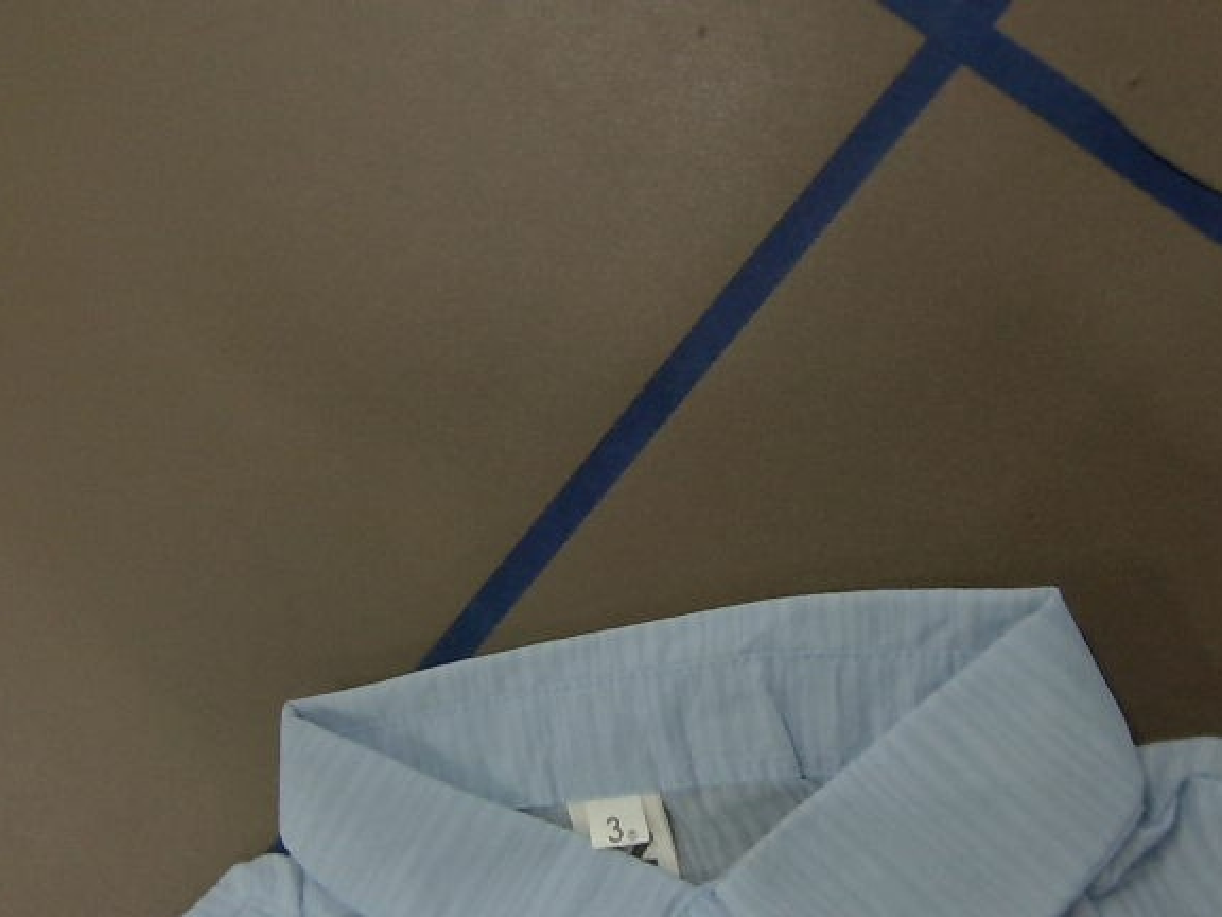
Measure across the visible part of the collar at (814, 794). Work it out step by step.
True size ~ 21.6 cm
Edges: (280, 806), (1141, 787)
Size in the image = sqrt((1141 - 280)**2 + (806 - 787)**2) = 861 px
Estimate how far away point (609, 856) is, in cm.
24.9
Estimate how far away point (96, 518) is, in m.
0.303
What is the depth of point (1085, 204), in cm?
21.9
